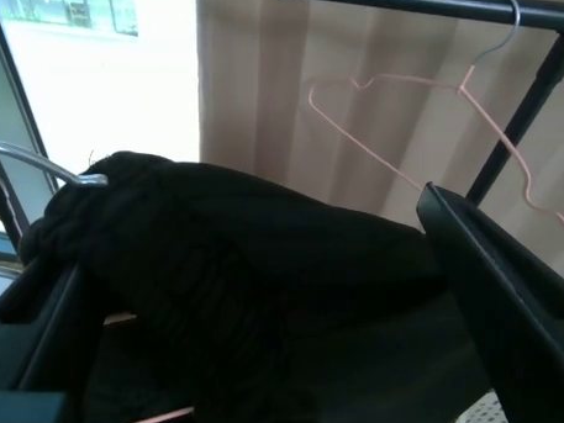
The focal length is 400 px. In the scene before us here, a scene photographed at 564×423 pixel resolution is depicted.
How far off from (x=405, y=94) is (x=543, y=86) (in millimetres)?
290

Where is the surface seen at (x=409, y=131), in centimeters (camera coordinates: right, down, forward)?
(21.7, -13.9, 71.4)

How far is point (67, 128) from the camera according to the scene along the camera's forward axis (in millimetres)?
833

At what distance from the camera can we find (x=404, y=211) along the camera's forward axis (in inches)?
33.48

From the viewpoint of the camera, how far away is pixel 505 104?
2.235 ft

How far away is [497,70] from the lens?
0.64 meters

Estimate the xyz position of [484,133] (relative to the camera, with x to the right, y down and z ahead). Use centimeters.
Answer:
(35.4, -13.7, 73.5)

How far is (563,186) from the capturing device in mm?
756

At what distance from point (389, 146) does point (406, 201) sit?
13.8 cm

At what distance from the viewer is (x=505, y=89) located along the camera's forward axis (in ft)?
2.19

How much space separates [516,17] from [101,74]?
0.67 metres

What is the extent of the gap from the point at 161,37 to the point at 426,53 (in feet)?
1.41

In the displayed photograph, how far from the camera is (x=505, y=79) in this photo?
2.152 ft

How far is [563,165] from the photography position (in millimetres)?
727

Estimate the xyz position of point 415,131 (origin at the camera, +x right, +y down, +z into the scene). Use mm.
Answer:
(227, -139, 712)

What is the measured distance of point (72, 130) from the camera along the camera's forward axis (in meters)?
0.83

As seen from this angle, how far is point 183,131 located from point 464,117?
0.52 m

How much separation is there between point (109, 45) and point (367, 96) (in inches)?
18.23
